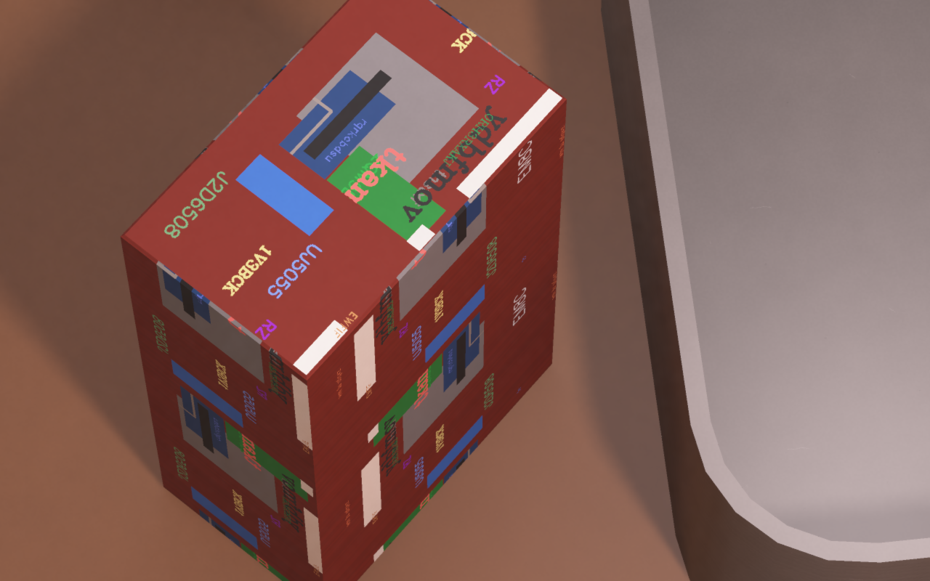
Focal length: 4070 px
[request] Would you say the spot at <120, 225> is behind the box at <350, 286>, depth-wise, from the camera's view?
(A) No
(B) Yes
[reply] (B) Yes
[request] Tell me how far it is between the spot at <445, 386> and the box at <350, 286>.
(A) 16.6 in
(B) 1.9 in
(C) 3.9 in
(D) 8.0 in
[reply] (C) 3.9 in
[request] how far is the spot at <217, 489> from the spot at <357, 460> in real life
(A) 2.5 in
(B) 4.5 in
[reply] (A) 2.5 in
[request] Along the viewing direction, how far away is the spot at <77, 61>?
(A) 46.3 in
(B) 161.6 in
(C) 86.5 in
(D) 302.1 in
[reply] (A) 46.3 in
